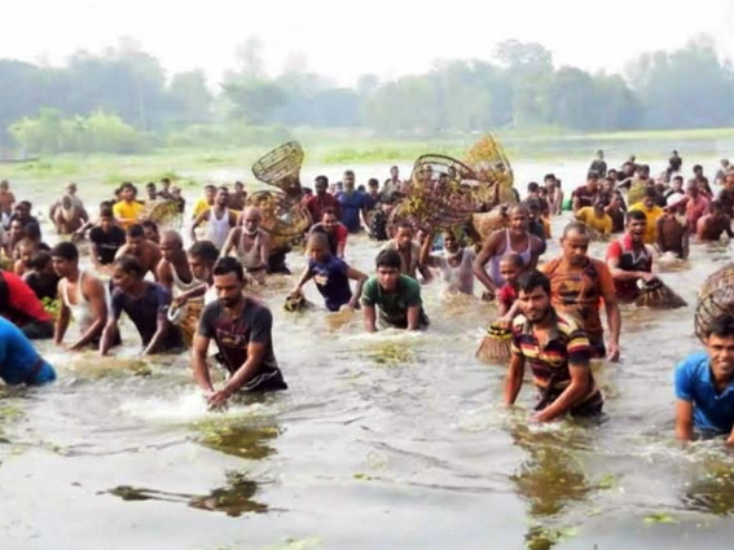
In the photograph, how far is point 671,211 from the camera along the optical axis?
56.8ft

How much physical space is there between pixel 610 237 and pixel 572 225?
11700 mm

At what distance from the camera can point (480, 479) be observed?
6.63 meters

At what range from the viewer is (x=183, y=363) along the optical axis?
9.81 meters

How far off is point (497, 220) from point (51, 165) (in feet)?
160

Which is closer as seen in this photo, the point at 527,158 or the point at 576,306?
the point at 576,306

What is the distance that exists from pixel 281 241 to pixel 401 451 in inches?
367

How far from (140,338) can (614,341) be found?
13.9 ft

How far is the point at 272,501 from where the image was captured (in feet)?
20.8

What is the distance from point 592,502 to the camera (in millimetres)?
6113

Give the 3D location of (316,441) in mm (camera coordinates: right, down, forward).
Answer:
(-301, 994, 7552)

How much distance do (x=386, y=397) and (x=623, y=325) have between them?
3.58 metres

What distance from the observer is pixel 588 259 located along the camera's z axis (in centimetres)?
852

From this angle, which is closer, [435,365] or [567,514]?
[567,514]

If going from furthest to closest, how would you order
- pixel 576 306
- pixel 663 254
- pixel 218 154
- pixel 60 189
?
pixel 218 154 → pixel 60 189 → pixel 663 254 → pixel 576 306

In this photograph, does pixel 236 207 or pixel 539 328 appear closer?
pixel 539 328

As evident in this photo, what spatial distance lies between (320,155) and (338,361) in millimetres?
60937

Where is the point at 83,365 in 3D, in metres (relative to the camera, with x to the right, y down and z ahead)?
(-2.20, 0.70, 9.81)

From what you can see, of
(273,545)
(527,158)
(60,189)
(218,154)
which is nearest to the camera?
(273,545)

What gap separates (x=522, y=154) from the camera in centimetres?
6508

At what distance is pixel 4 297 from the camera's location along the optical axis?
1031cm

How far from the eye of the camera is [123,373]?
961cm

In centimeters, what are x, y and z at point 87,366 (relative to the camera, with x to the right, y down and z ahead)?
(-216, 71, 978)
